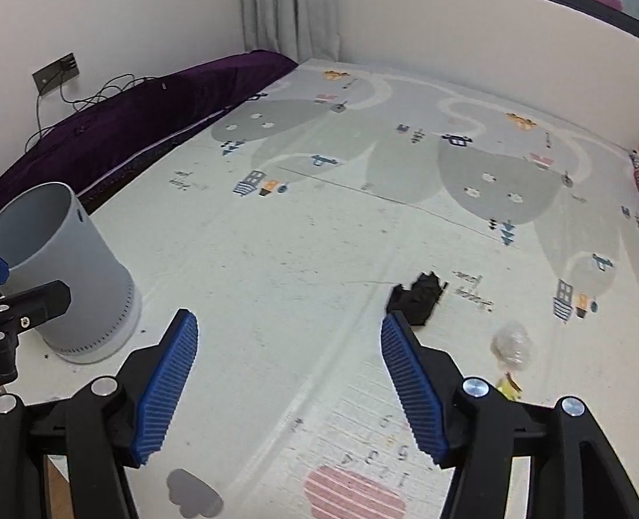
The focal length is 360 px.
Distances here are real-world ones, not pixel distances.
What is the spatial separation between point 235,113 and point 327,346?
37.16 inches

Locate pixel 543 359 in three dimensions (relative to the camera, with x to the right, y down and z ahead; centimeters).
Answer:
(42.7, 19.8, 56.8)

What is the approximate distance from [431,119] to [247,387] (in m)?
1.01

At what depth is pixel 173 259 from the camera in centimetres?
75.6

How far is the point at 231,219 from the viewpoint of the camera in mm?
827

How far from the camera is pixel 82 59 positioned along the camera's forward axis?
0.89 meters

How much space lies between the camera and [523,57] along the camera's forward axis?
1.08 m

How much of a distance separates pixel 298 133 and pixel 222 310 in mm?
636

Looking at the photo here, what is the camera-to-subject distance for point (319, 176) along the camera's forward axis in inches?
35.97

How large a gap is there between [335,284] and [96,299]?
447mm

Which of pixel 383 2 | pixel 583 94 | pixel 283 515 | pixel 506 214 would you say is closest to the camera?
pixel 283 515

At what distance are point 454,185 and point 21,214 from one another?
1.00m

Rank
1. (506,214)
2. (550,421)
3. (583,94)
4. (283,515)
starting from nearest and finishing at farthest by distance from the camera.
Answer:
1. (550,421)
2. (283,515)
3. (506,214)
4. (583,94)

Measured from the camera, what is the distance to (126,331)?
2.017ft

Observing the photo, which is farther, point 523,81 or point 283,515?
point 523,81

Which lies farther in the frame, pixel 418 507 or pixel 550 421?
pixel 418 507

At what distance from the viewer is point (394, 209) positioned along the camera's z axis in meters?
0.82

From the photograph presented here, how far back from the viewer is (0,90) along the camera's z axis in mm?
684

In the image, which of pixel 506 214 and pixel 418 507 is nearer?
pixel 418 507

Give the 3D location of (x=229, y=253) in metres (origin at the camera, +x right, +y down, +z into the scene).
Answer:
(-0.195, -0.011, 0.761)

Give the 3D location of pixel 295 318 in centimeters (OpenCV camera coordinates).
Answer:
(-4.3, 10.9, 66.0)

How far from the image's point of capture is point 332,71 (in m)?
1.41

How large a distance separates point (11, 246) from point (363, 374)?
0.70m
